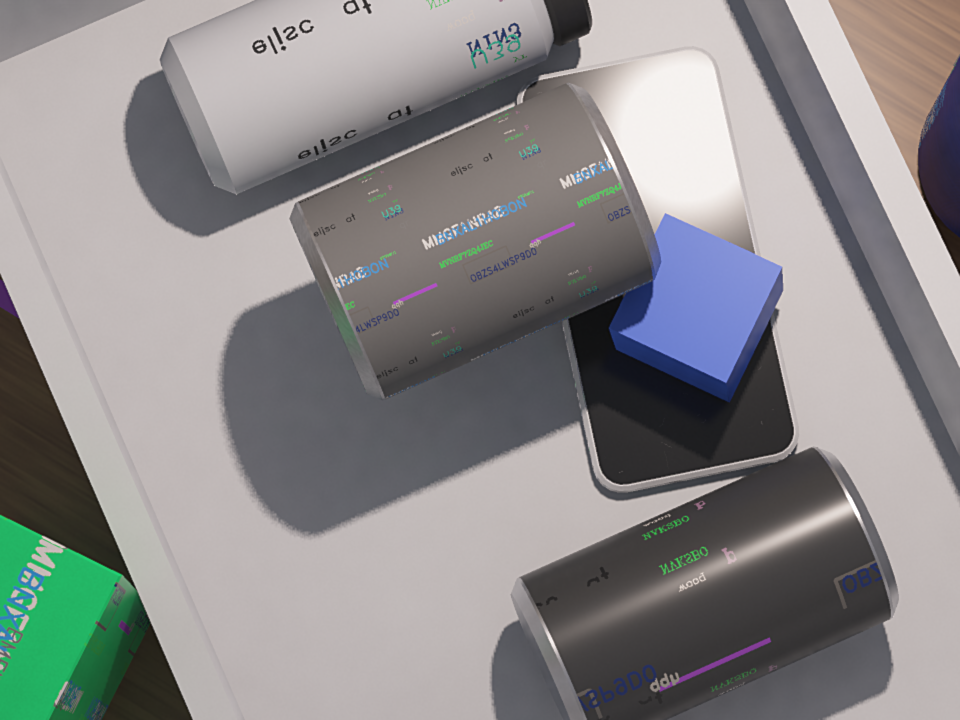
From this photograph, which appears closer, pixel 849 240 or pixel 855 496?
pixel 855 496

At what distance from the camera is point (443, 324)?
1.186m

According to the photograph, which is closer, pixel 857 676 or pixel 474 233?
pixel 474 233

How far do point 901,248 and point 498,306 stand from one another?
145mm

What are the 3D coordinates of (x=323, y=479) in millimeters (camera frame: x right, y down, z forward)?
(-56, 43, 1279)

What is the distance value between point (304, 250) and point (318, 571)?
14.1 centimetres

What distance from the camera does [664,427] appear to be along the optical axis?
4.180 feet

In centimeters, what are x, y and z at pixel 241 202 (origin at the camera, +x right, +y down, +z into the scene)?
(-8.7, -5.7, 129.6)

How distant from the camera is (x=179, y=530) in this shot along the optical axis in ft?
4.186

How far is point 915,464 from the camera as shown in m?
1.280

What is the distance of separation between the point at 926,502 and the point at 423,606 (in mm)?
185

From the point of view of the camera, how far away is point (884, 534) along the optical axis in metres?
1.276

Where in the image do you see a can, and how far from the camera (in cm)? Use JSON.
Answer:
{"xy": [709, 594], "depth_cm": 120.6}

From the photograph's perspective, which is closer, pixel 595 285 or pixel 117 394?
pixel 595 285

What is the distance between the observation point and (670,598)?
1206mm

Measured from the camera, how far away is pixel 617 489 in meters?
1.272

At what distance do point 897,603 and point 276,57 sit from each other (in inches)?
11.34

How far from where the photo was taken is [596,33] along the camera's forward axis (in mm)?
1306
